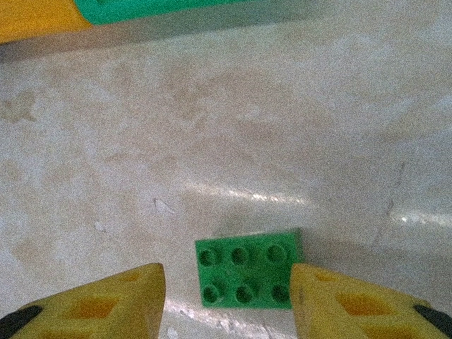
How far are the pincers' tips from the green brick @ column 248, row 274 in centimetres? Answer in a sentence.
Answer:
Right now, the green brick @ column 248, row 274 is 3.1cm from the gripper tips.
